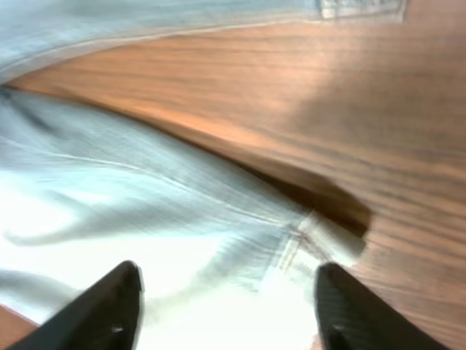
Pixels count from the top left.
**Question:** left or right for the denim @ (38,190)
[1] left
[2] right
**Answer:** 1

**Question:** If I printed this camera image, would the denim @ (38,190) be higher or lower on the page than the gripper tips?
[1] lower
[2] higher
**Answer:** 2

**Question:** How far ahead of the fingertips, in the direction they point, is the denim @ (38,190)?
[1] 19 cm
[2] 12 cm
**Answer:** 1

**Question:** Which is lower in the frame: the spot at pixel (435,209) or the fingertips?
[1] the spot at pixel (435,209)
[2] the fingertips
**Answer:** 2

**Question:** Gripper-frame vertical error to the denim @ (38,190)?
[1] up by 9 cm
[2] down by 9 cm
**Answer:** 2

